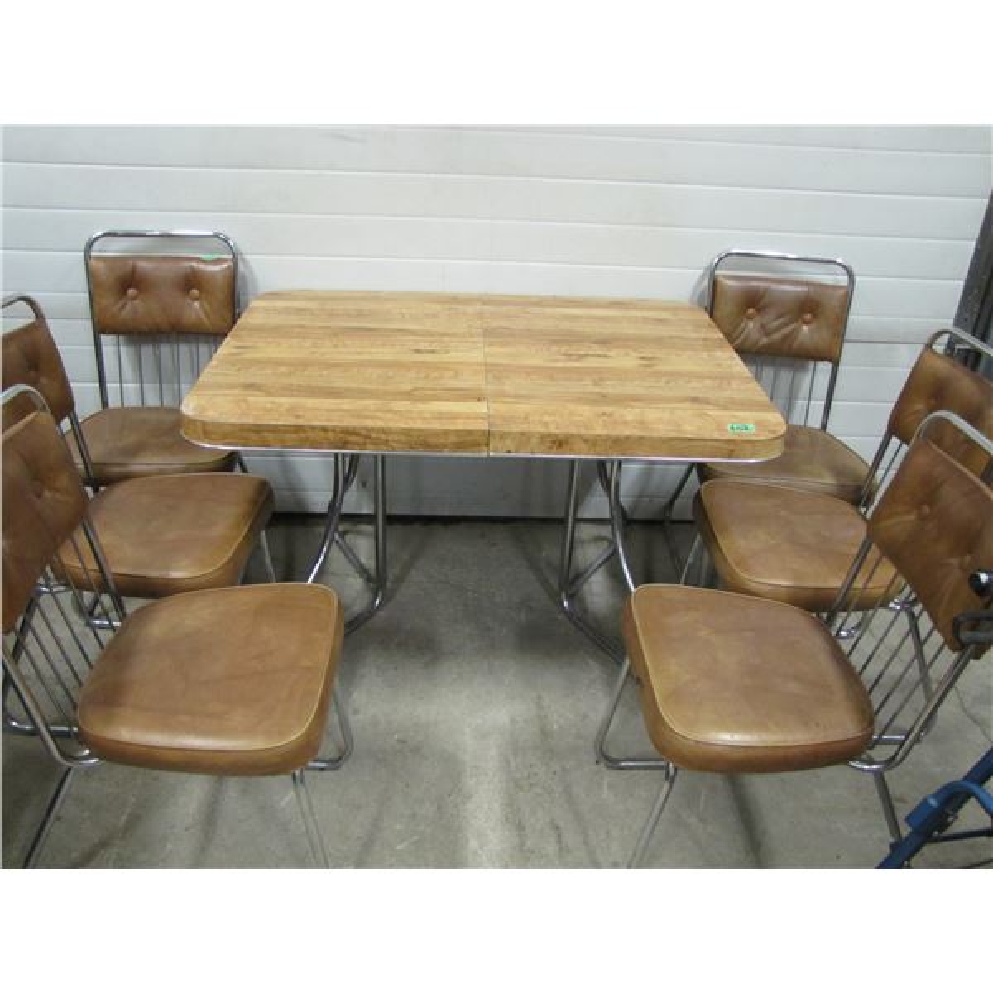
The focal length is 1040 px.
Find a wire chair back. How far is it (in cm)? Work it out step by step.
Location: (786, 326)
Opposite edges: (752, 250), (826, 429)
Apparent span = sqrt((826 - 752)^2 + (429 - 250)^2) = 194 px
Real span ≈ 46.8 cm
Depth = focal length * real span / apparent span = 1040 * 46.8 / 194 = 250.9 cm
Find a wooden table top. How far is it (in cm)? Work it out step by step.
Location: (480, 381)
Opposite edges: (207, 371), (758, 386)
Apparent span = sqrt((758 - 207)^2 + (386 - 371)^2) = 551 px
Real span ≈ 105.4 cm
Depth = focal length * real span / apparent span = 1040 * 105.4 / 551 = 198.9 cm
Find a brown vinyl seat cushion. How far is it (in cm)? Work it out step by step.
Location: (219, 682)
Opposite edges: (80, 722), (338, 646)
Apparent span = sqrt((338 - 80)^2 + (722 - 646)^2) = 269 px
Real span ≈ 45.2 cm
Depth = focal length * real span / apparent span = 1040 * 45.2 / 269 = 174.8 cm
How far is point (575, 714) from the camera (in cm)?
231.9
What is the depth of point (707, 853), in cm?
205.6
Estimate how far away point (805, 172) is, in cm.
247.3
